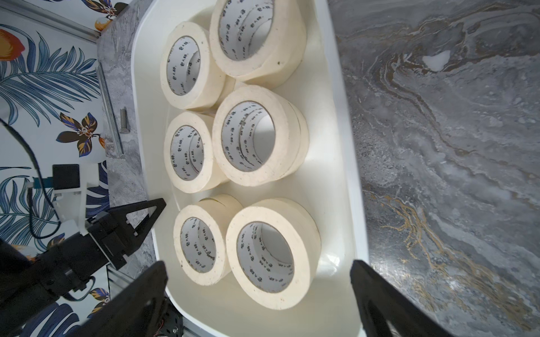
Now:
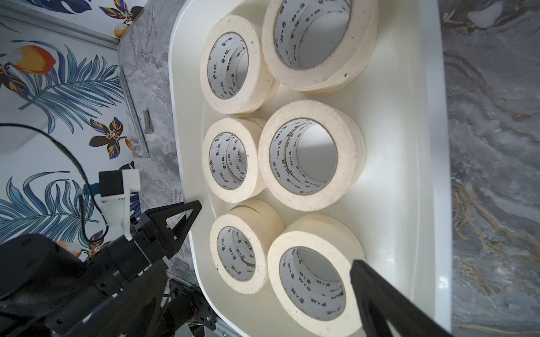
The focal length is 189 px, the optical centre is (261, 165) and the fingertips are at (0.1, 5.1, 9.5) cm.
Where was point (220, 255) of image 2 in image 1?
[184, 251]
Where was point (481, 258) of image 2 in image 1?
[428, 277]
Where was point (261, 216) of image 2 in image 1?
[222, 205]
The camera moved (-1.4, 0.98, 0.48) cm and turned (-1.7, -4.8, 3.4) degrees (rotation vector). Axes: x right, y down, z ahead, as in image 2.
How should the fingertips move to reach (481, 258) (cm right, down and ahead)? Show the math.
Match in image 1: (428, 277)
Lens distortion: small
With the camera's turn undone = (428, 277) rotated by (1.7, 4.8, -3.4) degrees = (462, 267)
Shift in x = 462 - 481 = -19 px
Pixels from centre = 462 - 261 = 201 px
Depth = (focal length * move right - pixels from centre * move ahead) / shift = (189 * (-1.4) - 201 * 0.48) / (-19) = (-264.6 - 96.48) / (-19) = -361.08 / (-19) = 19.0 cm
Right of the camera ~ 22.2 cm
Down from the camera ~ 8.9 cm
Offset = (right, down, depth) - fingertips = (22.2, 8.9, 19.0) - (0.1, 5.1, 9.5) = (22.1, 3.8, 9.5) cm
Between the fingers? no
